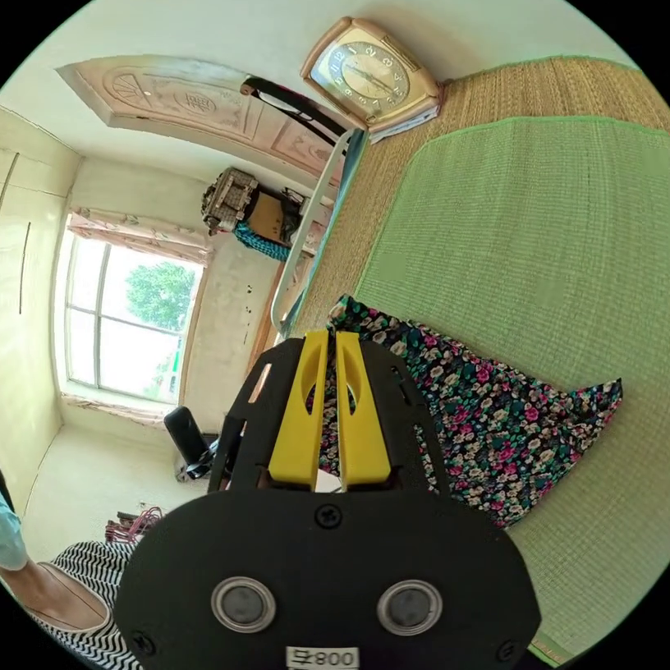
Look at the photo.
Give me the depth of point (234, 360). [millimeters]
It's 2991 mm away.

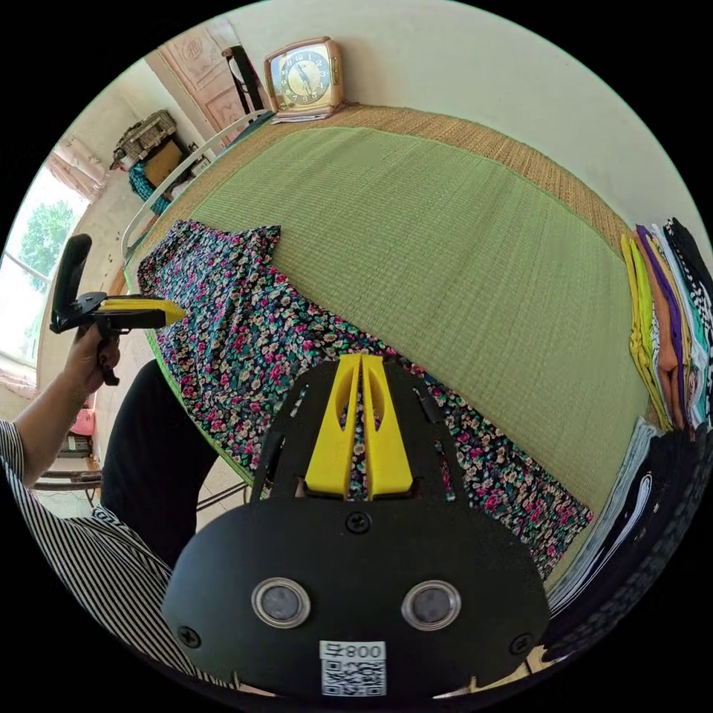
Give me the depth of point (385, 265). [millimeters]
It's 285 mm away.

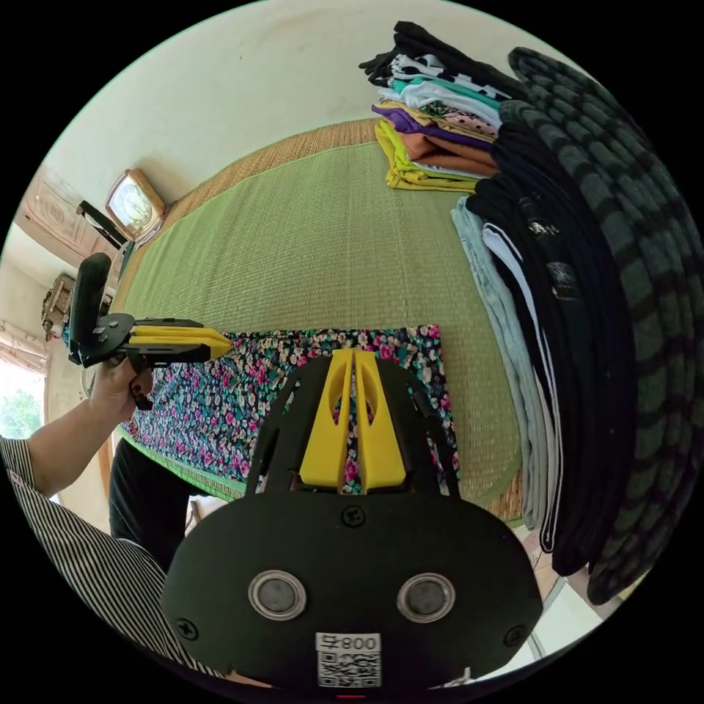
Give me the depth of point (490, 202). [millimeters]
It's 154 mm away.

